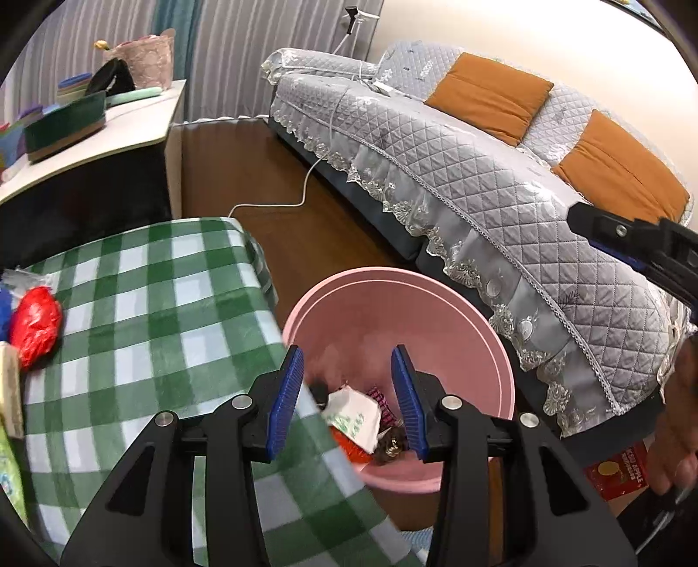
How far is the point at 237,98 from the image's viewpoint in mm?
1547

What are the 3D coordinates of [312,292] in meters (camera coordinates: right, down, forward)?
(-0.037, 0.008, 0.270)

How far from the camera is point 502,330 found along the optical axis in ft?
1.538

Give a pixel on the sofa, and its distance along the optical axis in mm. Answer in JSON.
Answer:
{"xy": [502, 182], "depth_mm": 422}

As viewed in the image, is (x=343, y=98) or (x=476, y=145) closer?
(x=476, y=145)

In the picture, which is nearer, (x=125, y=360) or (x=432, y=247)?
(x=125, y=360)

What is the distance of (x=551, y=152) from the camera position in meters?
0.735

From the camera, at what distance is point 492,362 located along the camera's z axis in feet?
0.913

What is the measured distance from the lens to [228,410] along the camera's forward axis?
6.9cm

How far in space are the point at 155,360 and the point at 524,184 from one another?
1.864 ft

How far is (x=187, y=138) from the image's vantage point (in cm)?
127.0

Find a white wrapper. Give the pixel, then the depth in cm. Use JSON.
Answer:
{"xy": [356, 415], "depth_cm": 38.2}

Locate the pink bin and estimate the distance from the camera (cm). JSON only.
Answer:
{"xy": [493, 345], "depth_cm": 28.4}

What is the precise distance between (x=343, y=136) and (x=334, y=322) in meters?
0.706

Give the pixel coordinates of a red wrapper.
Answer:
(36, 327)

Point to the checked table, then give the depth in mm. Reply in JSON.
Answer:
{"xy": [144, 305], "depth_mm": 172}

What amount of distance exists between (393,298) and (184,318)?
24.7 centimetres

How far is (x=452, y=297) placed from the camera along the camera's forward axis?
0.321 meters

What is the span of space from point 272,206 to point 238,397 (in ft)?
2.849

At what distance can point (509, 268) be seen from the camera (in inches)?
17.79

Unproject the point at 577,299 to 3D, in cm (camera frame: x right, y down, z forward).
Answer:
(39.1, 2.7, 33.6)

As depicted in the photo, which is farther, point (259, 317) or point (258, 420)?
point (259, 317)
